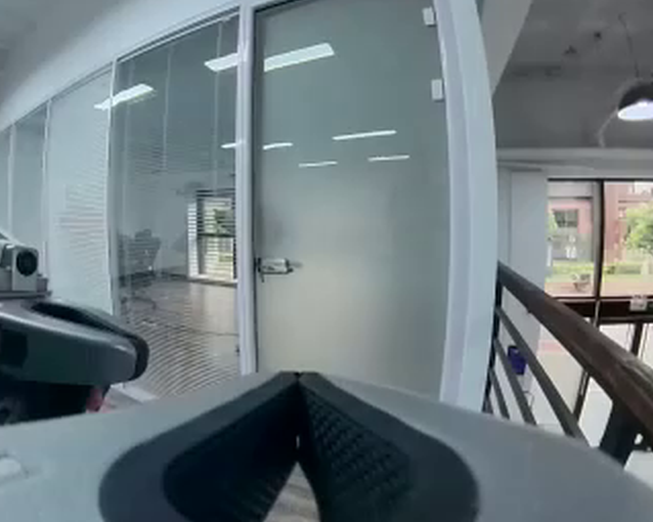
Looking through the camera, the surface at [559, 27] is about 2.3 m away.
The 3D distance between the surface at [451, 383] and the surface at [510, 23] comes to 1.6 m.
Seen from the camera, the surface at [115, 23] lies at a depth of 1.5 m.
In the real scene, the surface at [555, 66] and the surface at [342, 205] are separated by 3.9 m, point to point.
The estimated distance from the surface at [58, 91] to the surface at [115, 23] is 0.9 m.
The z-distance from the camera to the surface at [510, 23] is 1.1 m.
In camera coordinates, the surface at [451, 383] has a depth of 1.2 m.
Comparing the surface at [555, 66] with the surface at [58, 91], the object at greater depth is the surface at [555, 66].
